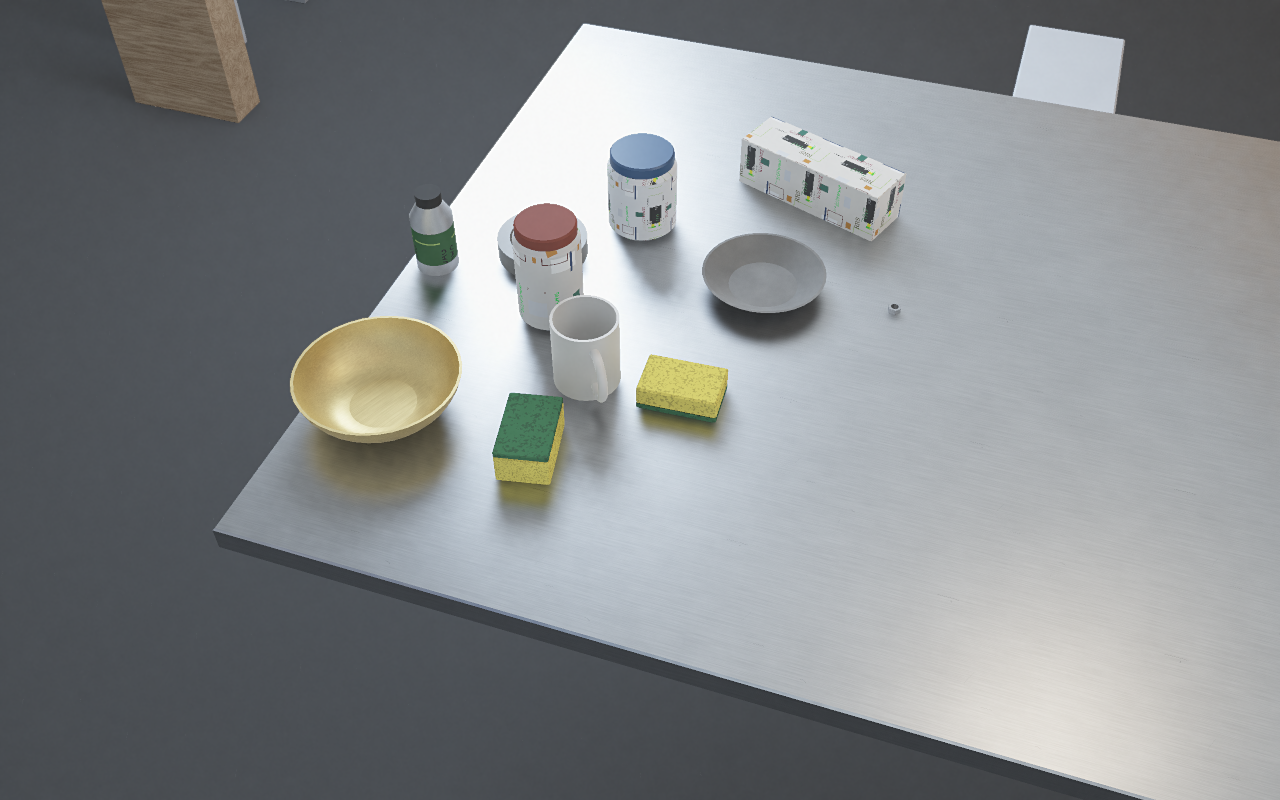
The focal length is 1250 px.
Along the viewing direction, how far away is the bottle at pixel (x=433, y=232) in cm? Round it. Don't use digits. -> one hundred forty-one centimetres
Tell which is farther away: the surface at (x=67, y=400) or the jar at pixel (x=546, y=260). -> the surface at (x=67, y=400)
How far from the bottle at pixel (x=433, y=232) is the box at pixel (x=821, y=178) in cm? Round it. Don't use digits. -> forty-six centimetres
